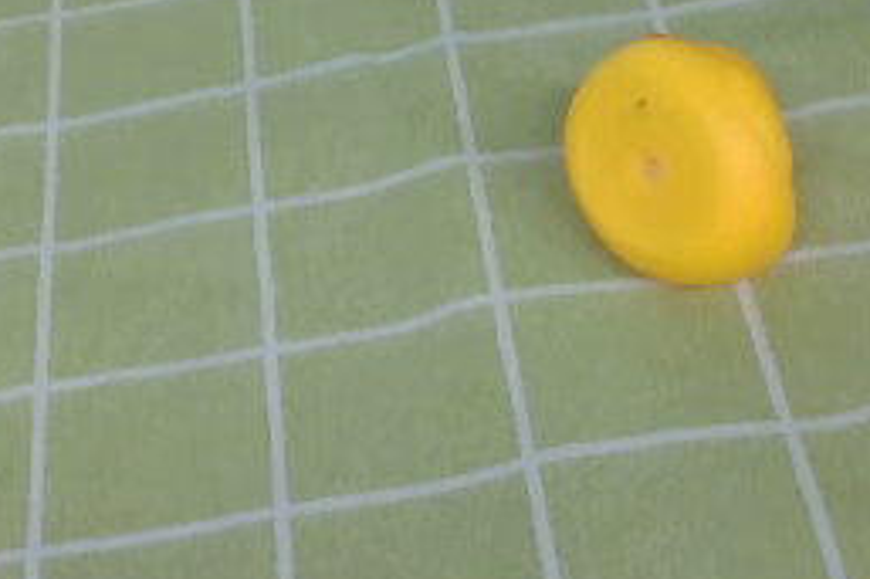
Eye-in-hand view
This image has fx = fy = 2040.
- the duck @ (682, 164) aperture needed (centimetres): 4.8
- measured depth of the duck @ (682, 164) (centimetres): 40.9
